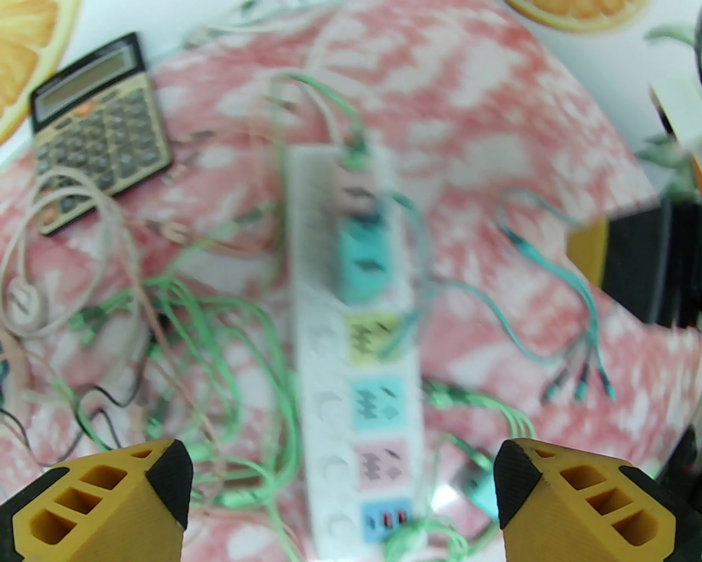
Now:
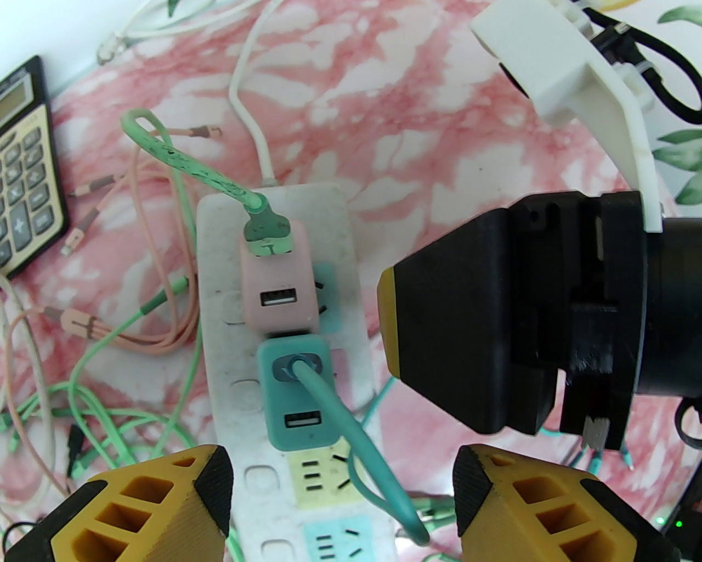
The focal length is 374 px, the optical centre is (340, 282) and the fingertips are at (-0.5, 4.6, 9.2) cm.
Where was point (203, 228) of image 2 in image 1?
[293, 166]
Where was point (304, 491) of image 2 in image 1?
[356, 353]
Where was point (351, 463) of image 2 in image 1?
[394, 334]
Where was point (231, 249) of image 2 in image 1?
[316, 182]
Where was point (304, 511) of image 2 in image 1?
[354, 368]
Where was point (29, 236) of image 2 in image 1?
[135, 168]
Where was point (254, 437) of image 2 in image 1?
[323, 307]
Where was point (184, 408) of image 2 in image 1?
[262, 298]
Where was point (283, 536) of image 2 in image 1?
[333, 389]
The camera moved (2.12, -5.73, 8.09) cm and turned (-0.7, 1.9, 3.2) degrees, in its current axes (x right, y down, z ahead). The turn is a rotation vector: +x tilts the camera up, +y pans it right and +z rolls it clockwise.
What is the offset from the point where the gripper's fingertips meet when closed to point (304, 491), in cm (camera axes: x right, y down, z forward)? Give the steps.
Match in image 1: (356, 353)
Lens distortion: too large to triangulate
Depth by eye ≈ 15.2 cm
Right of the camera ≈ -1.7 cm
Down from the camera ≈ 9.7 cm
Offset = (right, down, depth) - fingertips = (-1.7, 9.7, 15.2) - (-0.5, 4.6, 9.2) = (-1.2, 5.1, 6.0) cm
Would closing now pinch that exact spot? no
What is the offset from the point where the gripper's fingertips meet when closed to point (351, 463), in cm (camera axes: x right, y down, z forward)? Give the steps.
Match in image 1: (394, 334)
Lens distortion: too large to triangulate
Depth by eye ≈ 15.8 cm
Right of the camera ≈ 0.5 cm
Down from the camera ≈ 8.4 cm
Offset = (right, down, depth) - fingertips = (0.5, 8.4, 15.8) - (-0.5, 4.6, 9.2) = (1.0, 3.8, 6.6) cm
Would closing now pinch that exact spot? no
